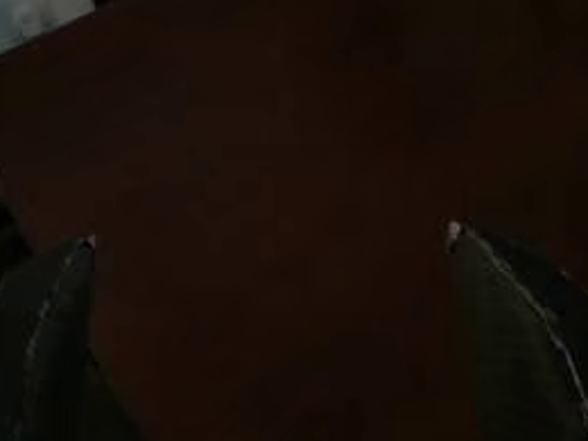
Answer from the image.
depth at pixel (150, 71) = 473 millimeters
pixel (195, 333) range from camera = 320 millimeters
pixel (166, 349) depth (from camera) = 317 millimeters
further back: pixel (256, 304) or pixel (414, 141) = pixel (414, 141)
